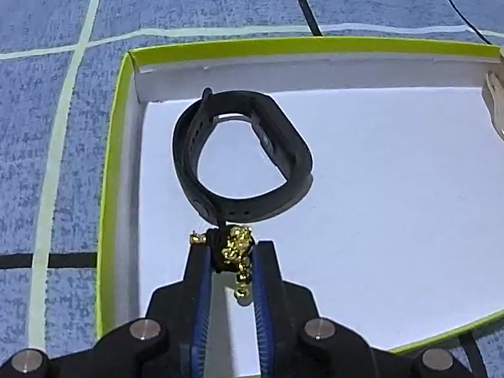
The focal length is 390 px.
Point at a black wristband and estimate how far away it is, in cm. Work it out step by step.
Position in the image: (284, 145)
Opposite edges: (185, 195), (287, 118)
Apparent size = √((287 - 185)² + (195 - 118)²) = 128 px
Real size ≈ 5.5 cm
Distance from the camera = focal length × real size / apparent size = 390 × 5.5 / 128 = 16.8 cm
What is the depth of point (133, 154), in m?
0.169
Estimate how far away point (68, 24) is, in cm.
25.9
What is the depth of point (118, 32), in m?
0.249
